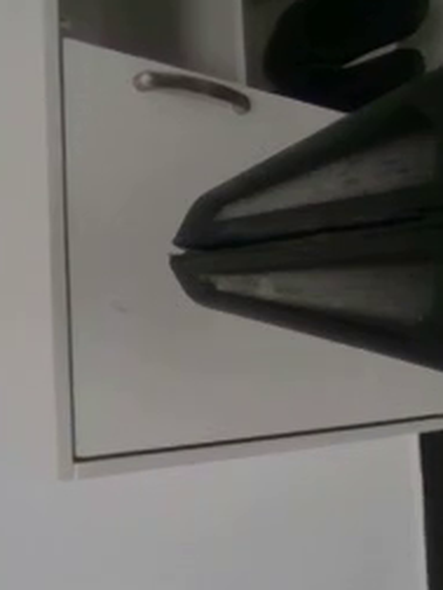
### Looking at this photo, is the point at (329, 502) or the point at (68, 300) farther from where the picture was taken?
point at (329, 502)

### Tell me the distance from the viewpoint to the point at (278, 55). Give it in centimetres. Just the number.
84.9

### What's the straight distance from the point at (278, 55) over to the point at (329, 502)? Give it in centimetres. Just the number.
51.9

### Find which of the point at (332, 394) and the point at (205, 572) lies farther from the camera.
point at (205, 572)

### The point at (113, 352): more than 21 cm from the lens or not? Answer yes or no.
yes

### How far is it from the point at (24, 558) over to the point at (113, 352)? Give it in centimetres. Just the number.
33.6

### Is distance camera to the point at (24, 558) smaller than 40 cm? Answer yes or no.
no

